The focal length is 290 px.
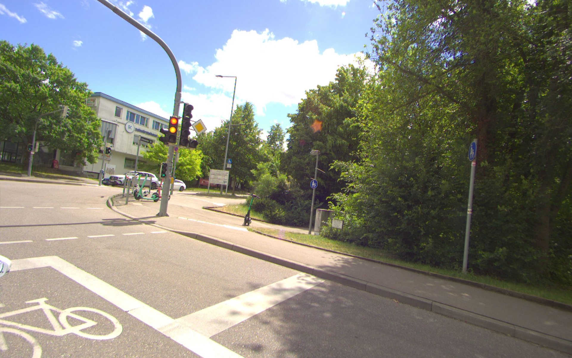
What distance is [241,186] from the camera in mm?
75609

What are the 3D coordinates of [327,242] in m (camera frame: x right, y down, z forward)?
(1.37, 1.82, 10.01)

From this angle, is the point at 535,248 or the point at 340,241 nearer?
the point at 535,248

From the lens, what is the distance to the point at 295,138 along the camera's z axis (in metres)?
27.5

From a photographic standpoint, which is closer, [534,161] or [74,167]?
[534,161]

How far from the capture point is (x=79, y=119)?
3115cm

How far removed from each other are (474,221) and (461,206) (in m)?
0.45

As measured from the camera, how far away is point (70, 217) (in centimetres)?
773

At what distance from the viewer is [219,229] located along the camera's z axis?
8.79m

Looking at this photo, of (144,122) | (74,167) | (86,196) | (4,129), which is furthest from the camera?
(144,122)

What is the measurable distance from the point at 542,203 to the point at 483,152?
8.44ft

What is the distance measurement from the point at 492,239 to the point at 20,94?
3681 cm

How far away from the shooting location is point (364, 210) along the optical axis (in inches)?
413

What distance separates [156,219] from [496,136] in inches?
404

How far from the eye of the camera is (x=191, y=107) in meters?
9.70

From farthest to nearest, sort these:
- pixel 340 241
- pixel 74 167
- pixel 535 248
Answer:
pixel 74 167 > pixel 340 241 > pixel 535 248

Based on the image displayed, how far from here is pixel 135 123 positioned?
42841 mm

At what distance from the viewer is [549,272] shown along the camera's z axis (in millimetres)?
7800

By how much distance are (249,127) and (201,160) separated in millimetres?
28203

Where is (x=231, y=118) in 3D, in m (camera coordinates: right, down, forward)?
(-4.84, -5.72, 25.59)

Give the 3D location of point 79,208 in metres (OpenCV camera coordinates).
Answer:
(-6.64, 0.67, 9.39)

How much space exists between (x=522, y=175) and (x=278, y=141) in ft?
95.1

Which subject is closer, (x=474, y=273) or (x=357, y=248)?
(x=474, y=273)
